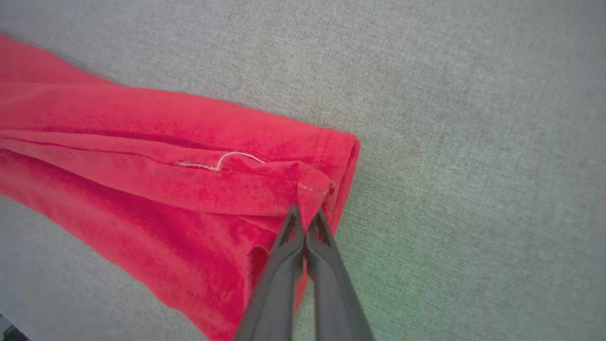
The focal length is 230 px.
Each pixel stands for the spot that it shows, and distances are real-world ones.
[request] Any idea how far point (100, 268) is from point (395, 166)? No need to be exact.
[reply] 208 millimetres
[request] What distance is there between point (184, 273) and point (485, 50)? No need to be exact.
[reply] 225 millimetres
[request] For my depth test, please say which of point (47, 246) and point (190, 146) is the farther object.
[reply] point (47, 246)
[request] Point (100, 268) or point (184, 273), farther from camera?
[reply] point (100, 268)
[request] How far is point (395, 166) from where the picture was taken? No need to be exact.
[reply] 135 millimetres
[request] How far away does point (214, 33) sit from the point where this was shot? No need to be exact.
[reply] 158 millimetres
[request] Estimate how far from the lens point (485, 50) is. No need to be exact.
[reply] 141 millimetres
